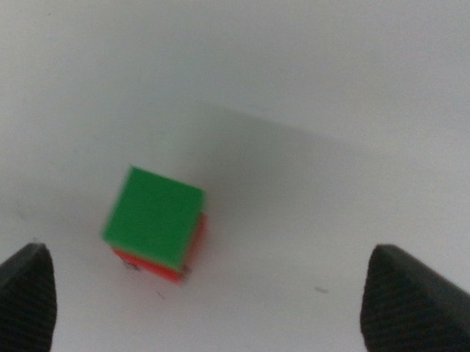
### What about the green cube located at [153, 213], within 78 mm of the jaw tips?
nope

